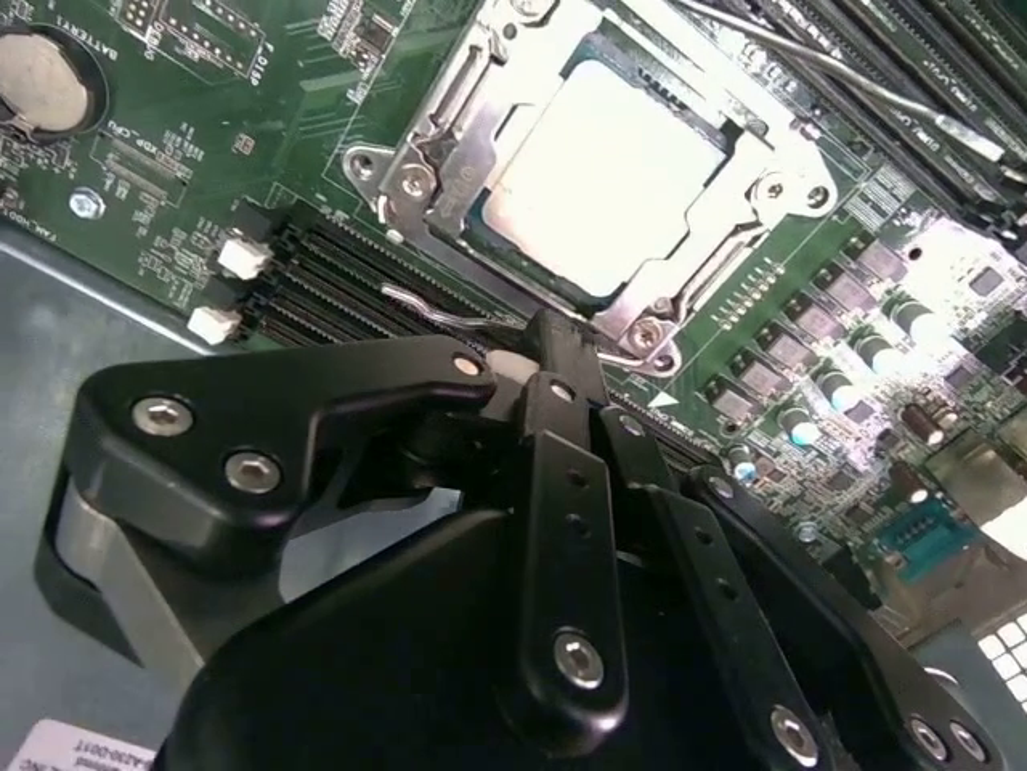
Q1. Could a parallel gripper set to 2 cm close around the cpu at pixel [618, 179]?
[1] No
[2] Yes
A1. 1

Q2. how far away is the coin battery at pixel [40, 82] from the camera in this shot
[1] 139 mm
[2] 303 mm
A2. 1

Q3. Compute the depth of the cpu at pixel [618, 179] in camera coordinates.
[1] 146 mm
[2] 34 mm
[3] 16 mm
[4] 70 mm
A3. 1

